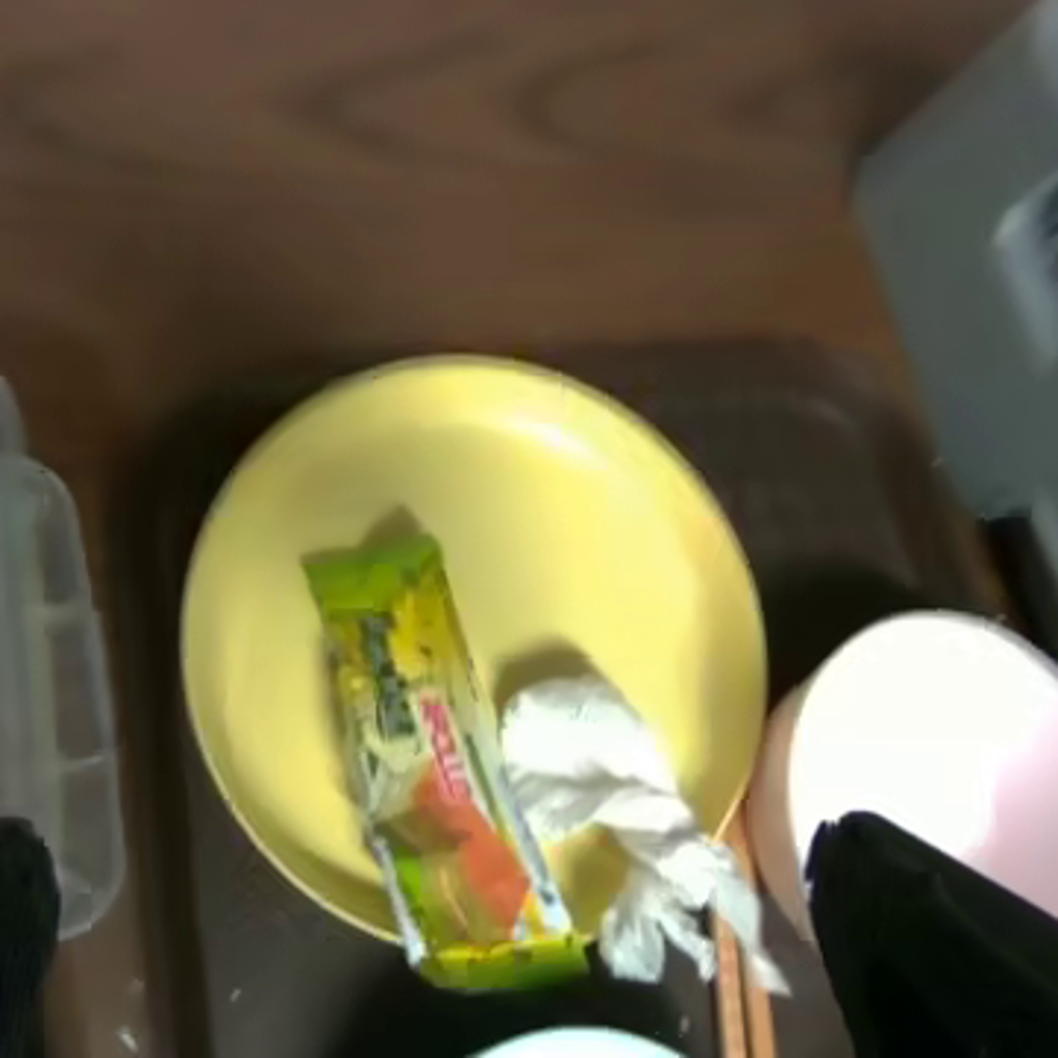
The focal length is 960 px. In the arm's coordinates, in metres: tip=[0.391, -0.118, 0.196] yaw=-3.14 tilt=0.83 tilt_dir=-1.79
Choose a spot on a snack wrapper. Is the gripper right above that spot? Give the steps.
Snack wrapper: at (489, 938)
Where the gripper would land: (263, 875)
Gap right in the picture ≈ 0.060 m
Gap up in the picture ≈ -0.016 m
Picture right, in the arm's axes = (cos(yaw), sin(yaw)) = (cos(-3.14), sin(-3.14)) = (-1.000, -0.002)
Picture up, in the arm's axes = (-sin(yaw), cos(yaw)) = (0.002, -1.000)
Move = gap right × picture right + gap up × picture up = 0.060 × (-1.000, -0.002) + (-0.016) × (0.002, -1.000) = (-0.060, 0.016) m
New position = tip + move = (0.391, -0.118) + (-0.060, 0.016) = (0.331, -0.102) m
Length of the move = √((-0.060)² + 0.016²) = 0.062 m
Lined up (within 0.02 m)? 0.062 ≥ 0.02, so no
